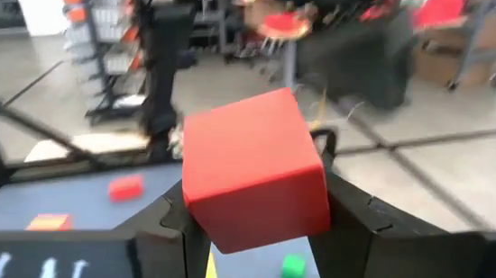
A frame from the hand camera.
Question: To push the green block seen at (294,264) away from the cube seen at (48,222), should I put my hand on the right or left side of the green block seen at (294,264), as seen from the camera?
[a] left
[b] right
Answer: a

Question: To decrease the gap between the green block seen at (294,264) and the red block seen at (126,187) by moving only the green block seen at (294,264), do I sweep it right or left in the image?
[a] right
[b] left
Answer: b

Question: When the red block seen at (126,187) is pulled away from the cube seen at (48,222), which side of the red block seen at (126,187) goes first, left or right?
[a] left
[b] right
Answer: b

